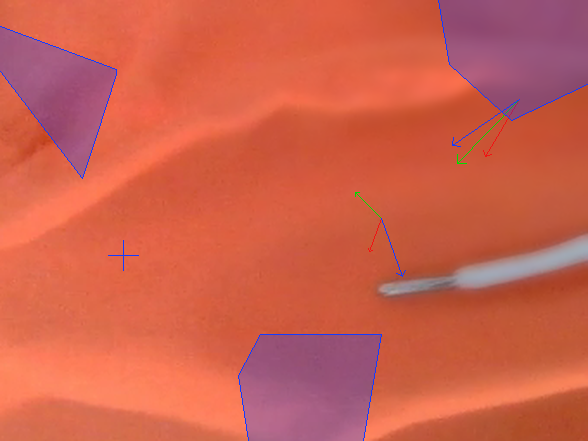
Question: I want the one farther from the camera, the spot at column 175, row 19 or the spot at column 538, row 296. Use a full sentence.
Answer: Of the spot at column 175, row 19 and the spot at column 538, row 296, the one with the larger depth is the spot at column 175, row 19.

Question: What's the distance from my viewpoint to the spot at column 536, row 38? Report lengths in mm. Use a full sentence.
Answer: Looking through the camera, the spot at column 536, row 38 is about 174 mm away.

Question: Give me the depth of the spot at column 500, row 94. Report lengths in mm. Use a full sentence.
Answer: The distance from the camera to the spot at column 500, row 94 is 176 mm.

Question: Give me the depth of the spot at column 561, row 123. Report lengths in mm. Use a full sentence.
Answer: The z-distance from the camera to the spot at column 561, row 123 is 172 mm.

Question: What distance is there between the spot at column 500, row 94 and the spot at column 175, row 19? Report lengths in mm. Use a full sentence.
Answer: The real-world distance between the spot at column 500, row 94 and the spot at column 175, row 19 is approximately 98 mm.

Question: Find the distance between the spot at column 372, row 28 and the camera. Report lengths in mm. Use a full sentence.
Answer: The spot at column 372, row 28 is at a depth of 188 mm.

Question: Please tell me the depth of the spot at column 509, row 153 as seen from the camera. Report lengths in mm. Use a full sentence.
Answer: From the lens, the spot at column 509, row 153 is about 177 mm away.

